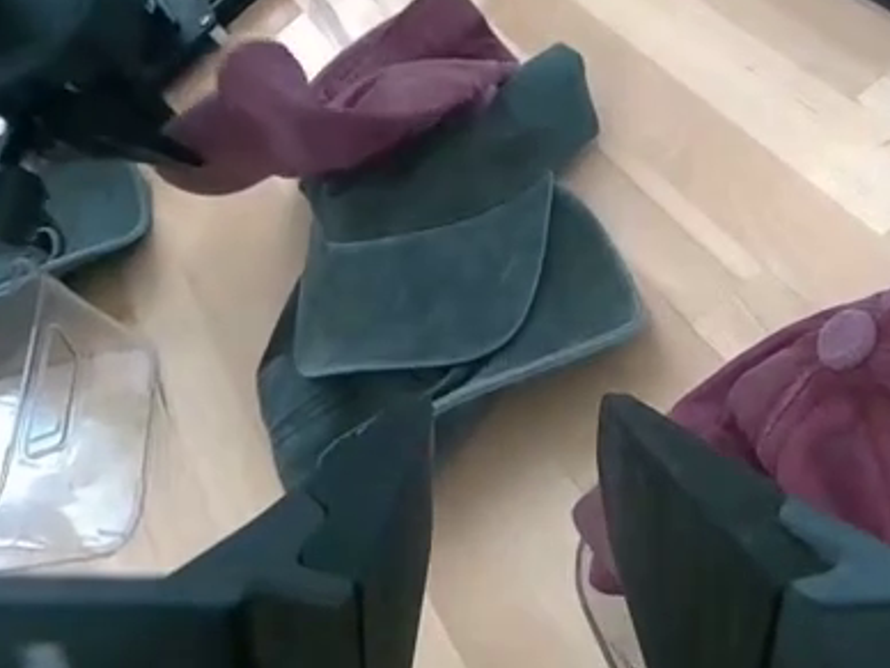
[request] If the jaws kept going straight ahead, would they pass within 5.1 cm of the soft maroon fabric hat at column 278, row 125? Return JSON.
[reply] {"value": false}
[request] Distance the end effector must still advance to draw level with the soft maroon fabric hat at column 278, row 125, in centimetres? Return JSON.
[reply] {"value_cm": 30.0}
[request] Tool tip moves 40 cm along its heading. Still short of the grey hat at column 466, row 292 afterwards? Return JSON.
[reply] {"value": false}
